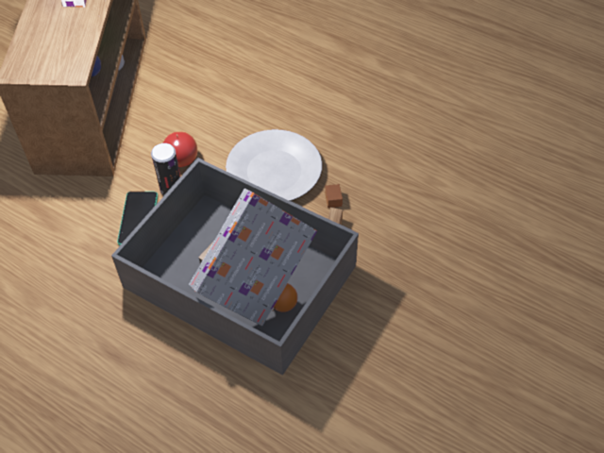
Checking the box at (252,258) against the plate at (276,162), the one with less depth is the box.
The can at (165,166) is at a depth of 6 ft.
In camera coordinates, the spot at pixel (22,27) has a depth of 6 ft.
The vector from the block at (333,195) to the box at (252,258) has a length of 1 ft.
